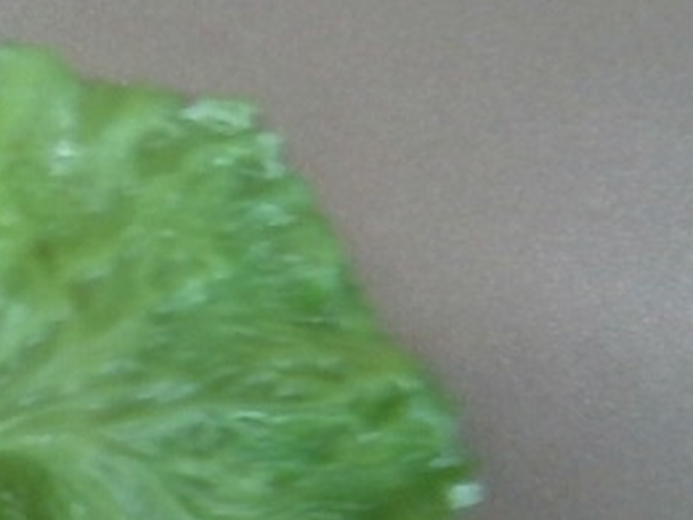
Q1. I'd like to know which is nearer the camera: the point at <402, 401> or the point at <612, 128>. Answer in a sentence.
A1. From the camera's viewpoint, the closer of the point at <402, 401> and the point at <612, 128> is the point at <402, 401>.

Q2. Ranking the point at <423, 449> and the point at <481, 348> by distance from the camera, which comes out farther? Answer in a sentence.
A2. Of the pair the point at <423, 449> and the point at <481, 348>, the one farther out is the point at <481, 348>.

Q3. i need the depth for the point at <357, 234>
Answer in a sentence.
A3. From the viewpoint of this photo, the point at <357, 234> is 18.0 centimeters away.

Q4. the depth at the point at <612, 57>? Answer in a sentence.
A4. The estimated depth of the point at <612, 57> from the camera is 18.7 centimeters.

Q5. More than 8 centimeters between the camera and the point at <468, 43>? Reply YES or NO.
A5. YES

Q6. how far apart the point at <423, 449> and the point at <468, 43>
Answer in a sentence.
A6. The point at <423, 449> and the point at <468, 43> are 6.9 centimeters apart.

